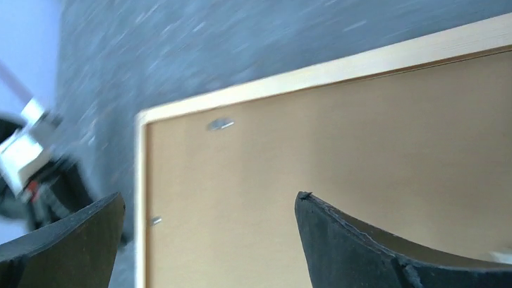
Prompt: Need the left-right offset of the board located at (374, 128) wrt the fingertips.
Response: Right 10.4 centimetres

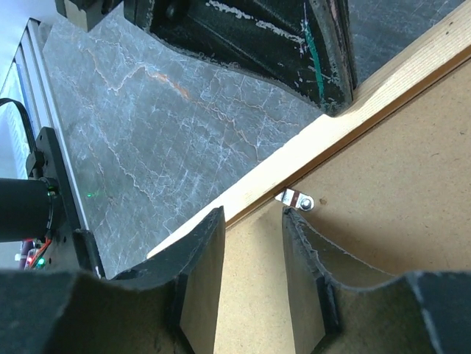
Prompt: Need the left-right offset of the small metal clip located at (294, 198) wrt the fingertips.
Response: Right 1.9 centimetres

